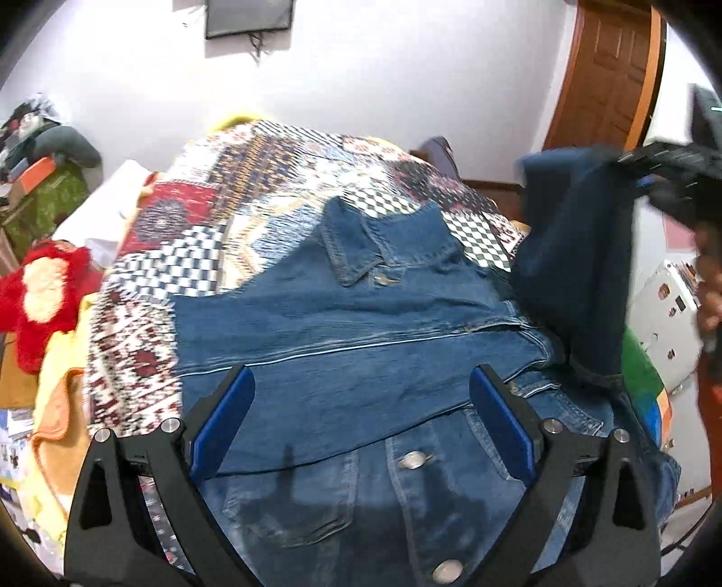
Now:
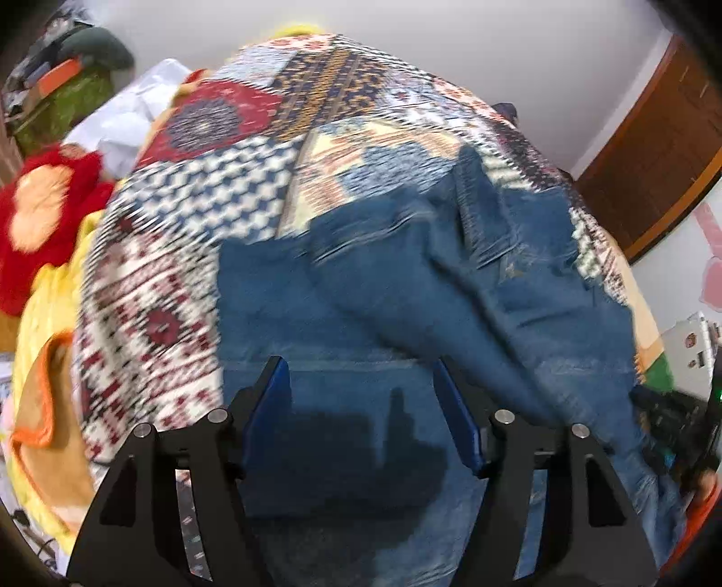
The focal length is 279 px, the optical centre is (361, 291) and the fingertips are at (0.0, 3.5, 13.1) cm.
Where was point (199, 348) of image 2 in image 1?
[170, 375]
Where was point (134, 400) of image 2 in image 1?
[127, 414]
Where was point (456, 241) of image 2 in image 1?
[330, 270]
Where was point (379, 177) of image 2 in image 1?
[279, 239]
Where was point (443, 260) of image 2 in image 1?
[320, 285]
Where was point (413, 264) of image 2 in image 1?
[296, 293]
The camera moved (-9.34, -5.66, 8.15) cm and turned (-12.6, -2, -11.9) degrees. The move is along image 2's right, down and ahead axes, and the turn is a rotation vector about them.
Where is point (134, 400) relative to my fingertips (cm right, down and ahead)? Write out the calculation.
Match in image 1: (127, 414)
Lens distortion: noticeable, but triangulation still works here
Without the rotation = (127, 414) rotated by (12.6, 2, 11.9) degrees = (141, 300)
Disparity in y = 300 - 400 = -100 px
Pixels from centre = 300 - 291 = 9 px
Depth = (focal length * move down - pixels from centre * move ahead) / disparity = (279 * (-5.66) - 9 * 8.15) / (-100) = (-1579.14 - 73.35) / (-100) = -1652.49 / (-100) = 16.5 cm
Right of the camera ~ -19.7 cm
Down from the camera ~ 9.5 cm
From the fingertips = (right, down, depth) - fingertips = (-19.7, 9.5, 16.5) - (0.0, 3.5, 13.1) = (-19.7, 6.0, 3.4) cm
Would closing now pinch that exact spot? no
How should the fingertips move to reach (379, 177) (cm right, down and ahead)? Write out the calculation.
Match in image 1: (279, 239)
Lens distortion: too large to triangulate
Depth ~ 26.2 cm
Right of the camera ~ 1.8 cm
Down from the camera ~ -11.4 cm
From the fingertips = (right, down, depth) - fingertips = (1.8, -11.4, 26.2) - (0.0, 3.5, 13.1) = (1.8, -14.9, 13.1) cm
Would closing now pinch that exact spot? no
